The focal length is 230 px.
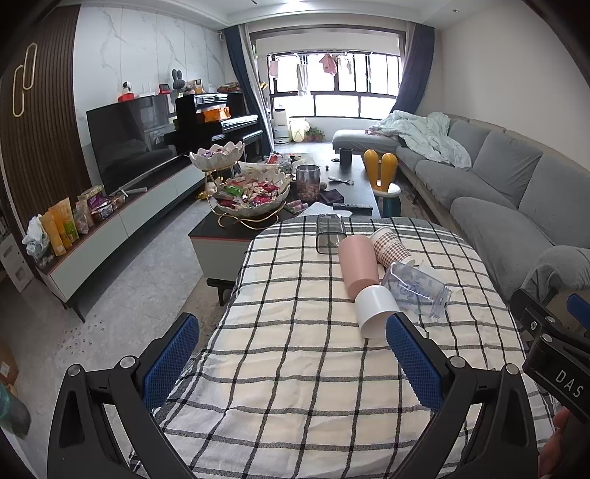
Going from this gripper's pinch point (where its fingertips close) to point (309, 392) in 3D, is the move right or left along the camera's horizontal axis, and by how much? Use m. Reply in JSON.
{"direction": "right", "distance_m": 0.022}

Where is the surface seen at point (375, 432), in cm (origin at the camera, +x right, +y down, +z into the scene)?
(10.5, 23.0, 20.3)

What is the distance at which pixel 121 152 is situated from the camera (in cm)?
133.2

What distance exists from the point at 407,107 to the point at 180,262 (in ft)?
11.218

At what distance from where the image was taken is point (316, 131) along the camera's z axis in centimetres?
429.3

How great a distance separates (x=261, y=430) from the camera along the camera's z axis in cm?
21.7

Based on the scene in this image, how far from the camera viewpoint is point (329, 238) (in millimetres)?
543

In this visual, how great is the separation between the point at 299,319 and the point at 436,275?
0.268 meters

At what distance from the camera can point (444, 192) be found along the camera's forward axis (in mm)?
1113

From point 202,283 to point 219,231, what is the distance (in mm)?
493

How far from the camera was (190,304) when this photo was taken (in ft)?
3.376

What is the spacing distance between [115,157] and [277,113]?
3709mm

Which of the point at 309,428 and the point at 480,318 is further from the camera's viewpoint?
the point at 480,318

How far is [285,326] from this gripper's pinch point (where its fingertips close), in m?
0.242

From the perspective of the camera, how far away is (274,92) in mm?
3799

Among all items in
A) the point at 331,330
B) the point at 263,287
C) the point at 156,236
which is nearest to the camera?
the point at 331,330

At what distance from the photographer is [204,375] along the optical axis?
27.2cm

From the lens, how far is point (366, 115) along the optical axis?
3.944 m

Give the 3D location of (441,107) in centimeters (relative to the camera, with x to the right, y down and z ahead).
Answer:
(220.1, -211.0, 231.0)

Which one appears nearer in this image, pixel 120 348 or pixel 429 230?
pixel 429 230

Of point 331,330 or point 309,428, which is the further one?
point 331,330

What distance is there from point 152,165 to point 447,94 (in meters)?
3.802

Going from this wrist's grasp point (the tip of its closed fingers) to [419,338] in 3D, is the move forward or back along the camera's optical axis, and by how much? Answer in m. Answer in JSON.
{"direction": "back", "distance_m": 0.051}

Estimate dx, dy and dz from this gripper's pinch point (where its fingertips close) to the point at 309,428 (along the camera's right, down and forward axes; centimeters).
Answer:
(2.1, 18.8, 8.8)

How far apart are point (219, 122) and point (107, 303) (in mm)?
1977

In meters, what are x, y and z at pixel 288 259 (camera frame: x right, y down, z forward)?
(-0.009, 0.020, 0.493)

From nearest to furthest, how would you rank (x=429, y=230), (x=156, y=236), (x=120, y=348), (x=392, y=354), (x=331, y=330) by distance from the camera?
(x=392, y=354) → (x=331, y=330) → (x=429, y=230) → (x=120, y=348) → (x=156, y=236)
